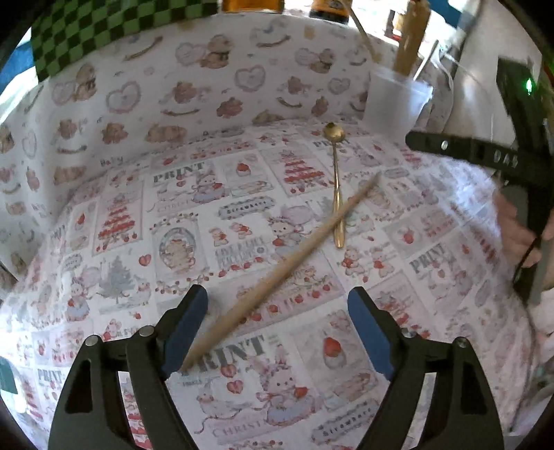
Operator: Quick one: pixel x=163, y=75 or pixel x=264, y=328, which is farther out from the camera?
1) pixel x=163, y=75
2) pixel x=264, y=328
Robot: 1) pixel x=163, y=75
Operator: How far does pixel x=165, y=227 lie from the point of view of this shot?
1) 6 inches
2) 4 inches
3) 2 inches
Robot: 1) 6 inches
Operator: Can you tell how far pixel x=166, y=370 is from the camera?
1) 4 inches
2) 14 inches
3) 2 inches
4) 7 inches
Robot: 3) 2 inches
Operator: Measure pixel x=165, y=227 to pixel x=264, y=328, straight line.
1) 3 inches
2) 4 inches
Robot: 2) 4 inches
